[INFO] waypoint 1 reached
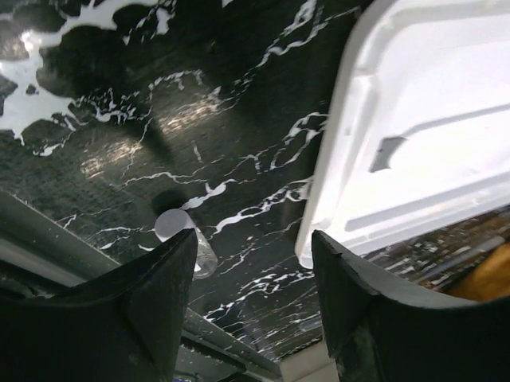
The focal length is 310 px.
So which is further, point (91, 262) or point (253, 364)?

Point (253, 364).

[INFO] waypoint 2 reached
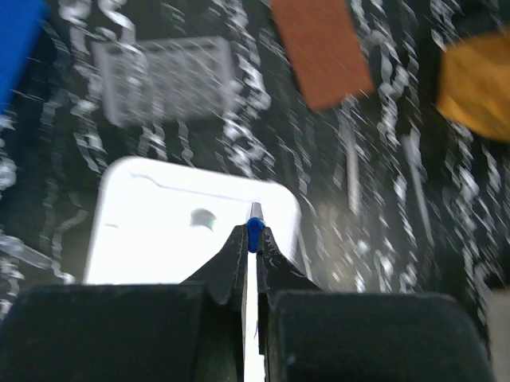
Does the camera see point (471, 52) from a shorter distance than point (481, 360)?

No.

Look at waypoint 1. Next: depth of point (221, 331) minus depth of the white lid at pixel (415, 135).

0.159 m.

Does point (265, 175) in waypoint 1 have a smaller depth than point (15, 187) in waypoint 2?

Yes.

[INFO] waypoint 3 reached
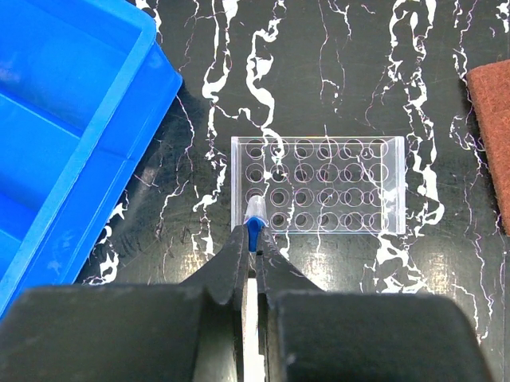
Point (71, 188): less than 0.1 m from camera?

No.

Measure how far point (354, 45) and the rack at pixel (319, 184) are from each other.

0.132 m.

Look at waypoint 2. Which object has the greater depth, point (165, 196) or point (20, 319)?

Point (165, 196).

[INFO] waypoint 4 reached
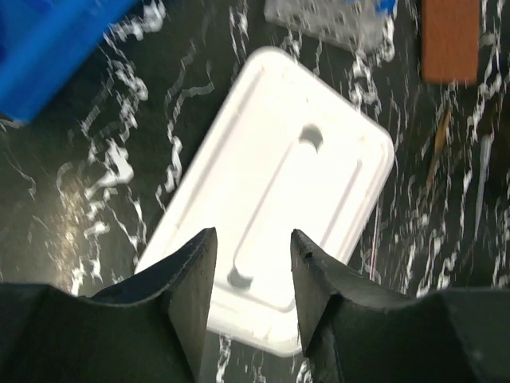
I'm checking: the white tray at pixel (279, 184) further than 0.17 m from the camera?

Yes.

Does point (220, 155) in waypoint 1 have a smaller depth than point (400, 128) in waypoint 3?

Yes.

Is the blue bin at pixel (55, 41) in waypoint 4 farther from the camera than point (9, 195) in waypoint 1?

Yes.

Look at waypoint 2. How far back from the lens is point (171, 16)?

0.357 m.

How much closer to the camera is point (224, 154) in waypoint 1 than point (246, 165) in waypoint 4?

0.175 m.

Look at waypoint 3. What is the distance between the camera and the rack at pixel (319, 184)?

0.253 m.

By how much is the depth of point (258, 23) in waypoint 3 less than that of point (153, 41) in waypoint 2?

0.074 m.

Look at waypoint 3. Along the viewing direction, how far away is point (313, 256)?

0.269 m.

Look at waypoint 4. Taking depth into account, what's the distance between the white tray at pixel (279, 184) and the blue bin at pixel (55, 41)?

0.237 m.

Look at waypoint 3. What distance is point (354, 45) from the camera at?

0.274 m.

